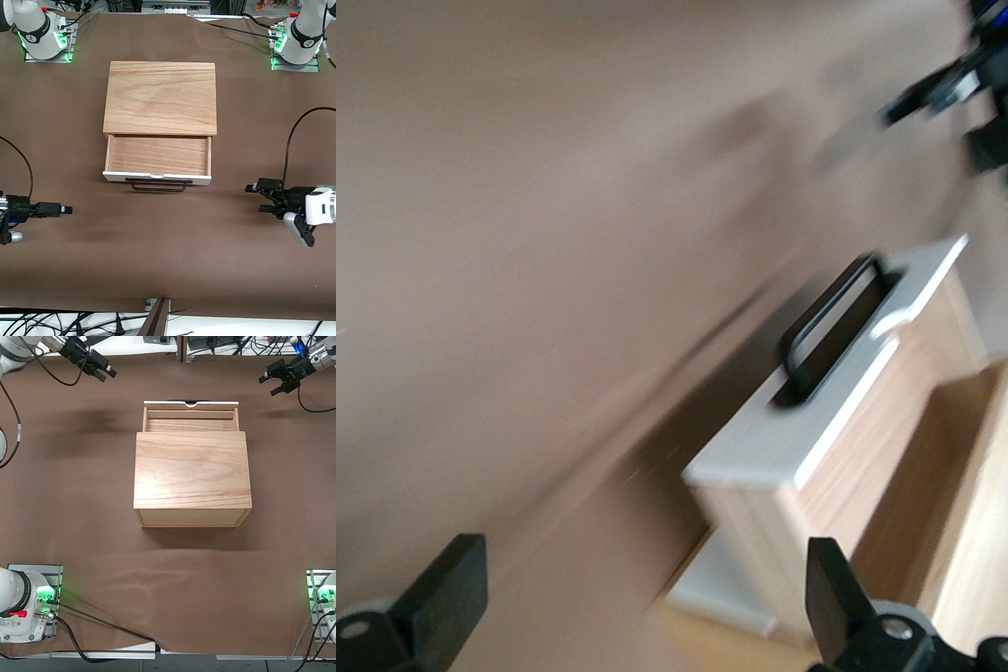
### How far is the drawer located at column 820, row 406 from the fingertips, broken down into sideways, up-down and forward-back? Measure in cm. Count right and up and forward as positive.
9, 1, 17

